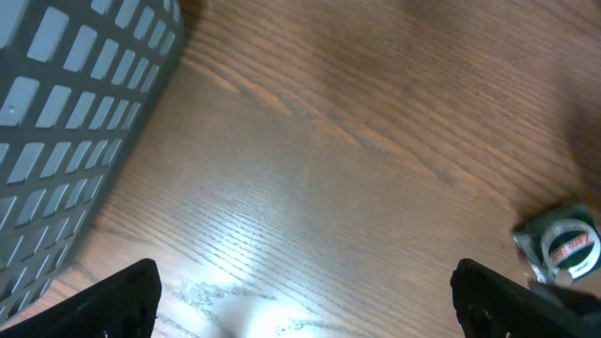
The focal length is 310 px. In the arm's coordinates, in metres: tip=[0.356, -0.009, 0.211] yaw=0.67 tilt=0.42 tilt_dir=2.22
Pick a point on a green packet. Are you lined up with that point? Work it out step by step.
Green packet: pixel (558, 240)
Spot straight below the gripper: (299, 195)
Offset right in the picture ≈ 0.249 m
Offset up in the picture ≈ -0.039 m
Picture right, in the arm's axes = (cos(yaw), sin(yaw)) = (cos(0.67), sin(0.67)) = (0.784, 0.621)
Picture up, in the arm's axes = (-sin(yaw), cos(yaw)) = (-0.621, 0.784)
Move = offset right * picture right + offset up * picture up = 0.249 * (0.784, 0.621) + (-0.039) * (-0.621, 0.784) = (0.219, 0.124) m
Target = tip + move = (0.356, -0.009) + (0.219, 0.124) = (0.575, 0.115) m
Length of the move = sqrt(0.219^2 + 0.124^2) = 0.252 m
Lined up (within 0.02 m)? 0.252 >= 0.02, so no
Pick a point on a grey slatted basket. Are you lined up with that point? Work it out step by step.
Grey slatted basket: pixel (90, 51)
Spot straight below the gripper: (299, 195)
Offset right in the picture ≈ -0.123 m
Offset up in the picture ≈ 0.100 m
Picture right, in the arm's axes = (cos(yaw), sin(yaw)) = (cos(0.67), sin(0.67)) = (0.784, 0.621)
Picture up, in the arm's axes = (-sin(yaw), cos(yaw)) = (-0.621, 0.784)
Move = offset right * picture right + offset up * picture up = -0.123 * (0.784, 0.621) + 0.100 * (-0.621, 0.784) = (-0.159, 0.002) m
Target = tip + move = (0.356, -0.009) + (-0.159, 0.002) = (0.197, -0.007) m
Length of the move = sqrt((-0.159)^2 + 0.002^2) = 0.159 m
Lined up (within 0.02 m)? 0.159 >= 0.02, so no
